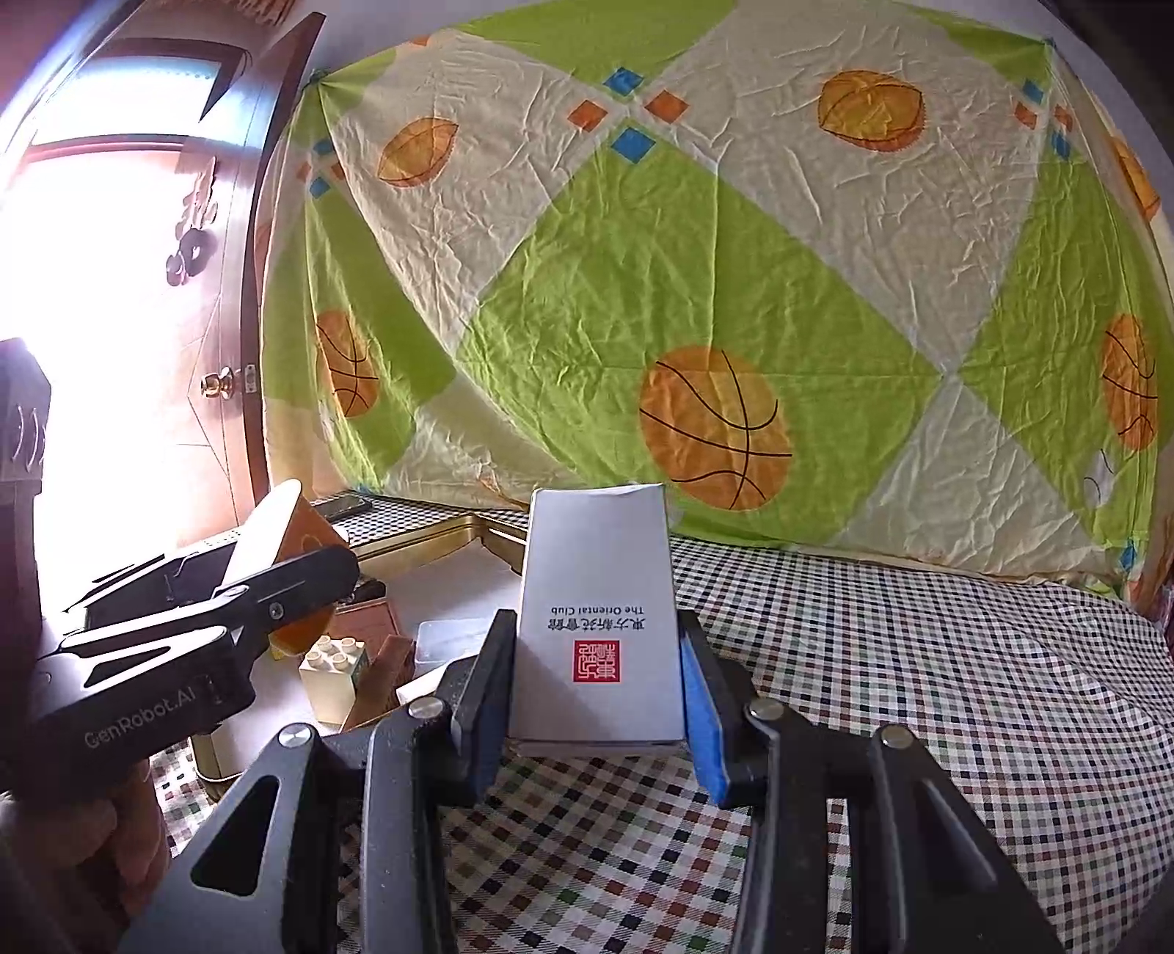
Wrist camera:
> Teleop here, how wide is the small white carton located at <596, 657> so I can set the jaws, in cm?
3.9 cm
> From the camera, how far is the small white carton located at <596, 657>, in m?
0.103 m
